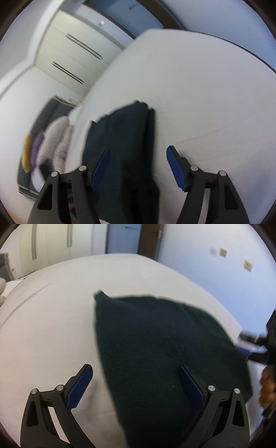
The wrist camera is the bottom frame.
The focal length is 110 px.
1. depth of point (175, 425)
Answer in centimetres.
7.8 centimeters
